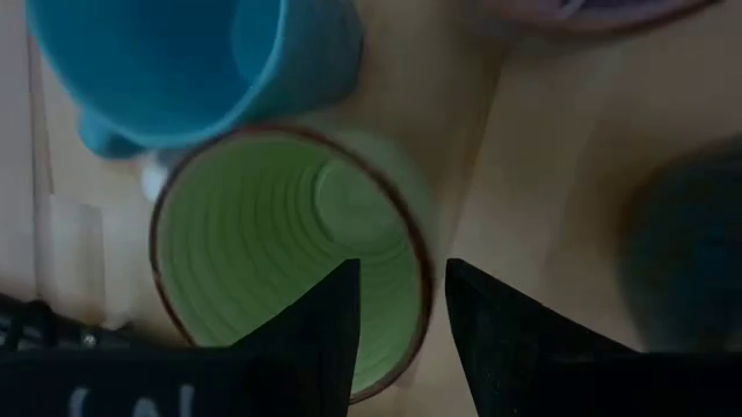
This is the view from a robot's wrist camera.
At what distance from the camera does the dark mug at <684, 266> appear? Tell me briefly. 174 mm, roughly.
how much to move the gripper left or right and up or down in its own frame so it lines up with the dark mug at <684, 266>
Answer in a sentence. Move the gripper 135 mm right and 28 mm down.
